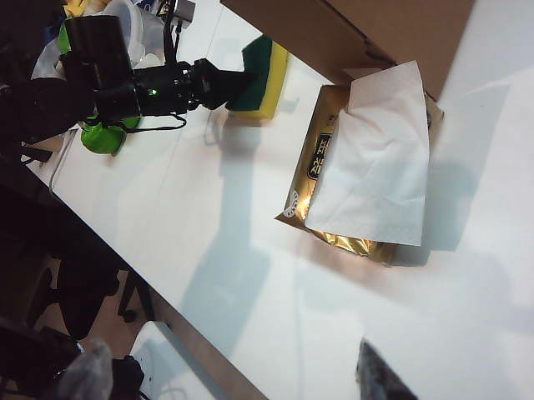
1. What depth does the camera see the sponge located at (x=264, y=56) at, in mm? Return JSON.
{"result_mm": 476}
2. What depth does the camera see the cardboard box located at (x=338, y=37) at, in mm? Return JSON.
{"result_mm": 262}
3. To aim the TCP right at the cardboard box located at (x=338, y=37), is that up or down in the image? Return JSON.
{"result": "up"}
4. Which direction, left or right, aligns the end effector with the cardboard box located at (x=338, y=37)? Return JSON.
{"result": "right"}
